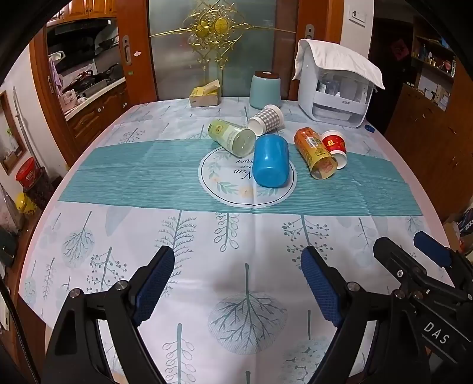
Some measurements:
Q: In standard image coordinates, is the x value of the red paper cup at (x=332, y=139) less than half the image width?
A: no
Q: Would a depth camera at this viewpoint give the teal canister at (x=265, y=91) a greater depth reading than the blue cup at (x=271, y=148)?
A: yes
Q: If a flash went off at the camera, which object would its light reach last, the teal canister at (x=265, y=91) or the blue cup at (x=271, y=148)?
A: the teal canister
